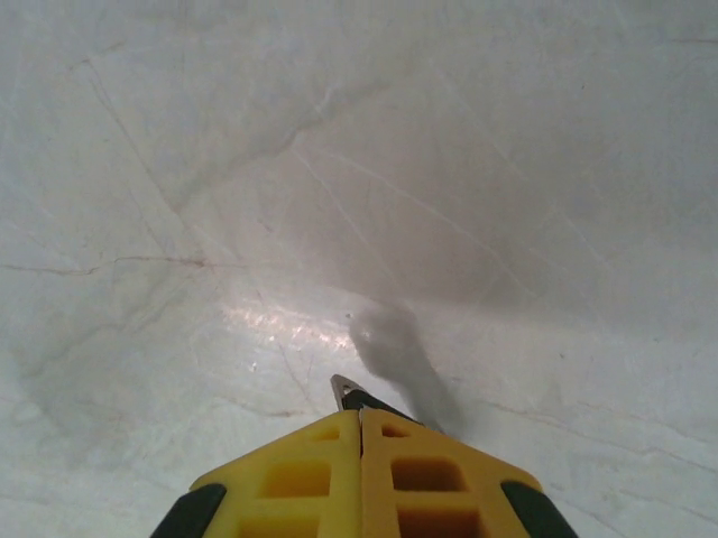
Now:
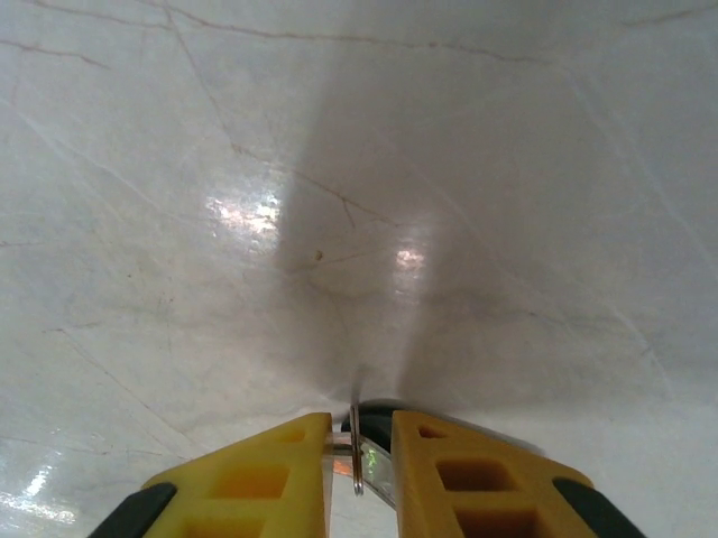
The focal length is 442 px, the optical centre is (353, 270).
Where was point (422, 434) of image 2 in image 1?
on the gripper
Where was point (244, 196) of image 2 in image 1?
out of view
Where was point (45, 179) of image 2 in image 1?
out of view
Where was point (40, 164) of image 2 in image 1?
out of view
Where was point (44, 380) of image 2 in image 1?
[54, 148]
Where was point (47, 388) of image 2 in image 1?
[54, 161]
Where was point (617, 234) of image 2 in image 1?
out of view
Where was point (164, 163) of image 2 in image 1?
out of view
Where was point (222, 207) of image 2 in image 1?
out of view
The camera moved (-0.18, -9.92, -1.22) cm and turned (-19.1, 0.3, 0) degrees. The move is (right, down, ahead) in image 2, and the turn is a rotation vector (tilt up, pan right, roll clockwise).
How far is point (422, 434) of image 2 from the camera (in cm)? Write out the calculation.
Match in image 1: it moves with the camera, so can't triangulate
Depth ~ 8.1 cm
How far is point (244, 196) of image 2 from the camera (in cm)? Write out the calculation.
Match in image 1: out of view, so can't triangulate
Depth ~ 6.8 cm
